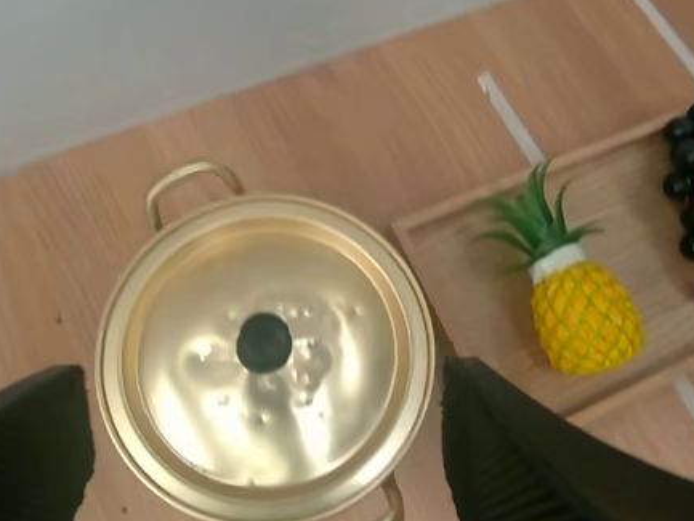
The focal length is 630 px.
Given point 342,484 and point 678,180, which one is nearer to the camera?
point 342,484

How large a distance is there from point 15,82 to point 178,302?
167 millimetres

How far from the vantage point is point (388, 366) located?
1.057 feet

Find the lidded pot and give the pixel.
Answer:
[265,359]

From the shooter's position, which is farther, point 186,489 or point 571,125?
point 571,125

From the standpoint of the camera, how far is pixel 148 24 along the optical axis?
0.36 metres

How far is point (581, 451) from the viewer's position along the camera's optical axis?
0.08 m

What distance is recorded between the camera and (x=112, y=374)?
0.31 m

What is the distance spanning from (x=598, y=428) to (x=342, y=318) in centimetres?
18.6

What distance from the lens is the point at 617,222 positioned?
43.6 centimetres

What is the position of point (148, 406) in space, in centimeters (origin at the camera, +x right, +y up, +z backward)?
(-10.0, -7.3, -31.2)

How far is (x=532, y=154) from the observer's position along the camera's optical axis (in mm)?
459

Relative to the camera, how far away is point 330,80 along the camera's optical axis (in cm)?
47.1

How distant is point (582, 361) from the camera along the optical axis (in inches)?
13.81

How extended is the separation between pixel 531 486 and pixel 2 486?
0.244ft

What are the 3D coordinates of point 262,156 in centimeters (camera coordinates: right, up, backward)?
(-6.1, 7.5, -44.5)

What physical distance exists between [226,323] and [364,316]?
0.07m

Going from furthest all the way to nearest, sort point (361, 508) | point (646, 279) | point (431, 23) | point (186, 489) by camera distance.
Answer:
1. point (431, 23)
2. point (646, 279)
3. point (361, 508)
4. point (186, 489)
